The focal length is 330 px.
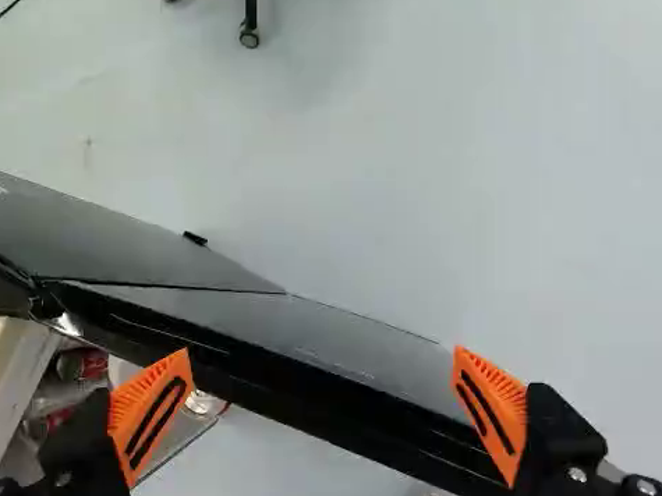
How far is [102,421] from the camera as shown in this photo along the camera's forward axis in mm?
112

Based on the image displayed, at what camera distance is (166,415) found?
146mm

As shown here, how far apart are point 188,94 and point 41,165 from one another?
2.115 ft

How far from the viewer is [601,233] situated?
3.150 feet

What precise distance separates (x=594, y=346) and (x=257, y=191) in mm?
1096

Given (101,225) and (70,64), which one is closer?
(101,225)

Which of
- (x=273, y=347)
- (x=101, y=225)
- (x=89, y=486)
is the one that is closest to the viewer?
(x=89, y=486)

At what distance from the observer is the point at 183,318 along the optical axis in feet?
0.830

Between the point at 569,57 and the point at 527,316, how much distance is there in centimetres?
77.6

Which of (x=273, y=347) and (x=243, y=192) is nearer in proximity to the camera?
(x=273, y=347)

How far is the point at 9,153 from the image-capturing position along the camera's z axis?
1.285 m

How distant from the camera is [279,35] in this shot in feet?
3.906

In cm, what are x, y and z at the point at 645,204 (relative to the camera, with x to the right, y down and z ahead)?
(88.1, -12.0, 95.8)

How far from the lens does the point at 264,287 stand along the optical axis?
0.837m

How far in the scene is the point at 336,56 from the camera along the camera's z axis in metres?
1.148

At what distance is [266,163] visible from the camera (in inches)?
44.51

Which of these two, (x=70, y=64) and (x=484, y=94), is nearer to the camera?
(x=484, y=94)

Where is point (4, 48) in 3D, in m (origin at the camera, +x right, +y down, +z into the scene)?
(-1.335, -0.820, 1.369)

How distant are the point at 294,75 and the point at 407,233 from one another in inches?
25.38

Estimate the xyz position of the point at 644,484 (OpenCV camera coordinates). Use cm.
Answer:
(9.8, 7.3, 9.5)

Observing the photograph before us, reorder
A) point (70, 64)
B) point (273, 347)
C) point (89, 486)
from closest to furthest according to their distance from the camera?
1. point (89, 486)
2. point (273, 347)
3. point (70, 64)

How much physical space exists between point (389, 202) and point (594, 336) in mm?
683

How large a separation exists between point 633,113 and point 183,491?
1.752m
